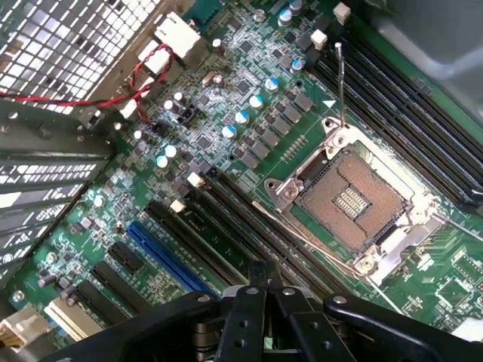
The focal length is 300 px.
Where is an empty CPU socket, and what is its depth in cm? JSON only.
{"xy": [355, 197], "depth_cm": 19.7}
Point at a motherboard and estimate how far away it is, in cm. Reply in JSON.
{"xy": [249, 113], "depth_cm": 20.0}
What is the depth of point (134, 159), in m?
0.21
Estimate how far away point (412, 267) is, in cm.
19.8
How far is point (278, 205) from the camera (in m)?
0.20
